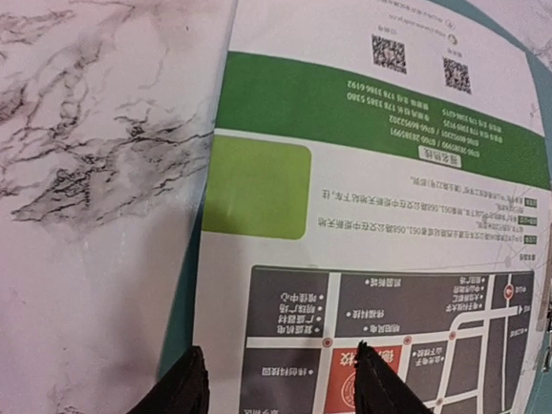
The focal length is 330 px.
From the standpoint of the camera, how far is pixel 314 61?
0.143m

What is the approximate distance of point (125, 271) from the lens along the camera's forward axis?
0.118 meters

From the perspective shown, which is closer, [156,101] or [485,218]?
[156,101]

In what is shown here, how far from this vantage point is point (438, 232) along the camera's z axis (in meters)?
0.147

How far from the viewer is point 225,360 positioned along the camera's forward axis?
0.122 m

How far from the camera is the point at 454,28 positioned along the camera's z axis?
0.170 m

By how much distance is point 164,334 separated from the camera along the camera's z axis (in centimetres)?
11.8

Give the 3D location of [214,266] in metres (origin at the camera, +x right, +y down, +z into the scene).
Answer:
(-0.024, 0.023, 0.124)

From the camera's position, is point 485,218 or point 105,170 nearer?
point 105,170

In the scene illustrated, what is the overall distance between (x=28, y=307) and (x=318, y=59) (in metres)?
0.173

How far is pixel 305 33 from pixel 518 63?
176mm

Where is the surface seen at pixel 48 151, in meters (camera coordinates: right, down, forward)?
(-0.097, -0.023, 0.114)

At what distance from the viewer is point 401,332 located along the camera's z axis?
13.7 cm

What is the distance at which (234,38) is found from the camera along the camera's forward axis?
0.447 ft

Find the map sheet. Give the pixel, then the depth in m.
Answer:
[378, 191], 0.143 m

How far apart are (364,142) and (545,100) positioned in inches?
7.40

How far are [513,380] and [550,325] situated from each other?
4.9 cm
